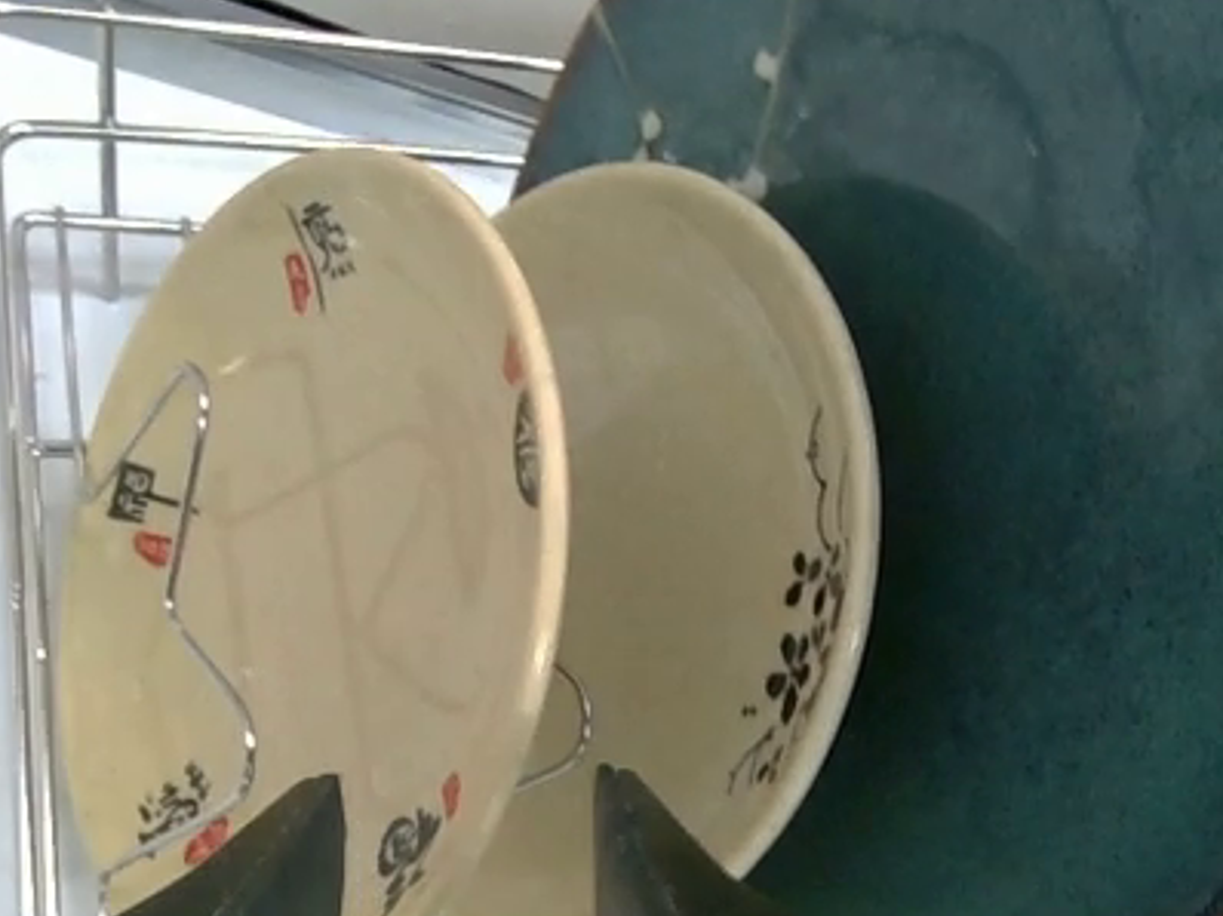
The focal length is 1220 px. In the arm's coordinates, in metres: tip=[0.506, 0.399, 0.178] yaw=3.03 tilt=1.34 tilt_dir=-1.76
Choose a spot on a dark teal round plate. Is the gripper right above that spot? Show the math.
Dark teal round plate: pixel (1089, 422)
Spot straight below the gripper: (410, 873)
Offset right in the image ~ 0.071 m
Offset up in the image ~ 0.043 m
Image right, in the arm's axes = (cos(yaw), sin(yaw)) = (cos(3.03), sin(3.03)) = (-0.994, 0.111)
Image up, in the arm's axes = (-sin(yaw), cos(yaw)) = (-0.111, -0.994)
Move = offset right * image right + offset up * image up = 0.071 * (-0.994, 0.111) + 0.043 * (-0.111, -0.994) = (-0.075, -0.035) m
New position = tip + move = (0.506, 0.399) + (-0.075, -0.035) = (0.431, 0.364) m
Distance to move = sqrt((-0.075)**2 + (-0.035)**2) = 0.083 m
Lined up (within 0.02 m)? 0.083 >= 0.02, so no
